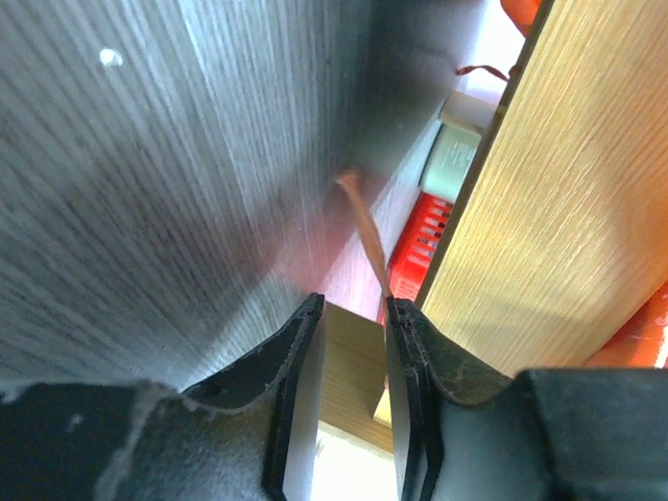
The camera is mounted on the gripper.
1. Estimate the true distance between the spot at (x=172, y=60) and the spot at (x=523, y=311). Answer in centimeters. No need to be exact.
10 cm.
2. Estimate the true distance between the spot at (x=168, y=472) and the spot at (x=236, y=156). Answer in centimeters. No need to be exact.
8 cm.
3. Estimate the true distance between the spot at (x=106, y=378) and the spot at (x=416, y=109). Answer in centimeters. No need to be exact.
25 cm.
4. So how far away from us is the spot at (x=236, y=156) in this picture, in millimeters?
101 mm.
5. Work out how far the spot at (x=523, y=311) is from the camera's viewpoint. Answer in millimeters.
119 mm.
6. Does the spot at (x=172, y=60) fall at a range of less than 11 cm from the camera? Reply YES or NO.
YES.
